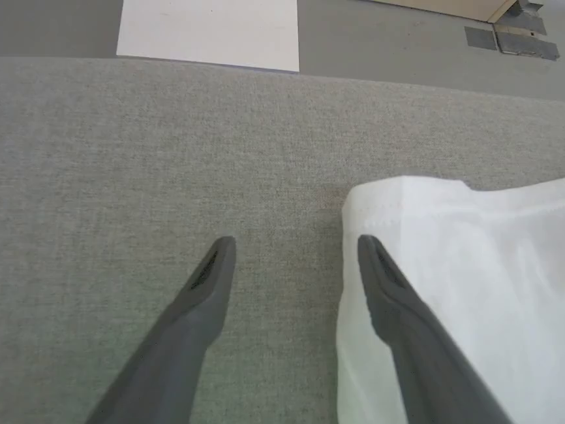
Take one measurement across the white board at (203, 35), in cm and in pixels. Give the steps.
Real size ≈ 22.5 cm
Edge pixels: (119, 35), (297, 35)
Size in the image = 297 − 119 = 178 px
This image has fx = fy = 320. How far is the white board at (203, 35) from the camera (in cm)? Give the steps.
Distance from the camera = focal length × real size ÷ size in the image = 320 × 22.5 ÷ 178 = 40.4 cm
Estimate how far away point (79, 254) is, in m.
0.123
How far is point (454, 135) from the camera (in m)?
0.169
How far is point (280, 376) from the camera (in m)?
0.123
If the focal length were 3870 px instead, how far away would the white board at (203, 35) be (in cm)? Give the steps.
Distance from the camera = focal length × real size ÷ size in the image = 3870 × 22.5 ÷ 178 = 489.2 cm
